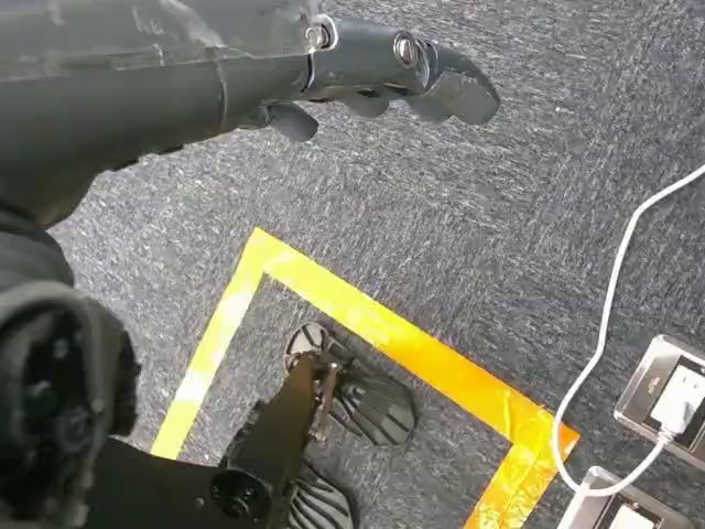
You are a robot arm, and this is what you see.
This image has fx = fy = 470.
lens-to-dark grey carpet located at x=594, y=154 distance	0.694m
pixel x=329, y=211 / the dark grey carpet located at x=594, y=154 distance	0.453m
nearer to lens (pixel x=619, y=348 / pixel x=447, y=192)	pixel x=619, y=348
